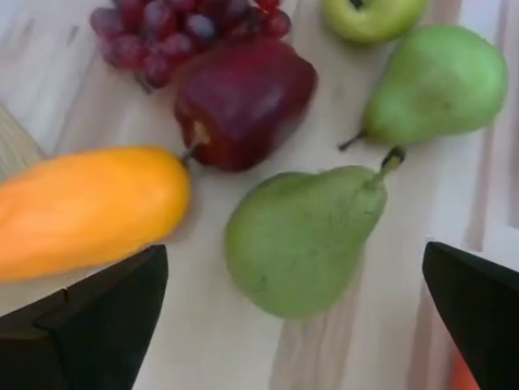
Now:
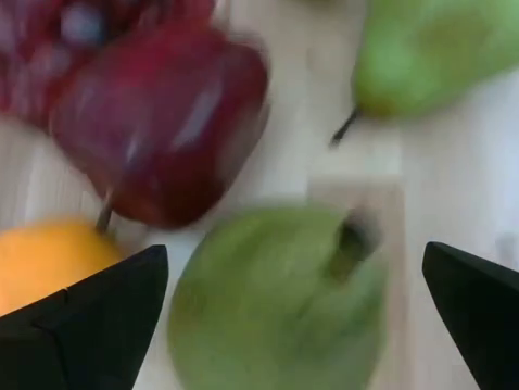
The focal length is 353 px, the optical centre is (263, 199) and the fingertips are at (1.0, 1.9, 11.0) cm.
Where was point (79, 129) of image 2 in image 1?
[197, 92]
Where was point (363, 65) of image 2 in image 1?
[373, 105]
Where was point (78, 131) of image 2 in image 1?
[196, 93]
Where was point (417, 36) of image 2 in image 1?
[411, 95]
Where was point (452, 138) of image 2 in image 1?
[416, 168]
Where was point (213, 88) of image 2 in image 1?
[285, 90]
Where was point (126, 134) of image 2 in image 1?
[226, 101]
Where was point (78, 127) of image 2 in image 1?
[196, 90]
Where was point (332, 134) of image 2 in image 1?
[339, 144]
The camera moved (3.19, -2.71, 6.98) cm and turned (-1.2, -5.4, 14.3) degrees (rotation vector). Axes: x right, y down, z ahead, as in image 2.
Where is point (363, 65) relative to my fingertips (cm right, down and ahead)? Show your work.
Match in image 1: (373, 105)
Lens distortion: small
Corrected for the turn = (373, 105) rotated by (1.2, 5.4, -14.3) degrees = (382, 65)
Disparity in x = 382 - 363 = 19 px
Pixels from centre = 382 - 263 = 119 px
Depth = (focal length · move right - pixels from centre · move ahead) / disparity = (353 · 3.19 - 119 · 6.98) / 19 = (1126.07 - 830.62) / 19 = 295.45 / 19 = 15.5 cm
Right of the camera = (x - centre x) · depth / focal length = (363 - 263) · 15.5 / 353 = 4.4 cm
Down from the camera = (y - centre y) · depth / focal length = (65 - 199) · 15.5 / 353 = -5.9 cm
Offset = (right, down, depth) - fingertips = (4.4, -5.9, 15.5) - (1.0, 1.9, 11.0) = (3.4, -7.8, 4.5) cm
Is that point where the fingertips would close? no
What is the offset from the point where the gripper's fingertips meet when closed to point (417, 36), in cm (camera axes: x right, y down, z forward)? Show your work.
Match in image 1: (411, 95)
Lens distortion: small
Corrected for the turn = (411, 95) rotated by (1.2, 5.4, -14.3) degrees = (419, 43)
Disparity in y = 43 - 36 = 7 px, too small to triangulate
Depth ≈ 13.2 cm
Right of the camera = (x - centre x) · depth / focal length = (417 - 263) · 13.2 / 353 = 5.8 cm
Down from the camera = (y - centre y) · depth / focal length = (36 - 199) · 13.2 / 353 = -6.1 cm
Offset = (right, down, depth) - fingertips = (5.8, -6.1, 13.2) - (1.0, 1.9, 11.0) = (4.8, -8.0, 2.2) cm
Is that point where the fingertips would close? no
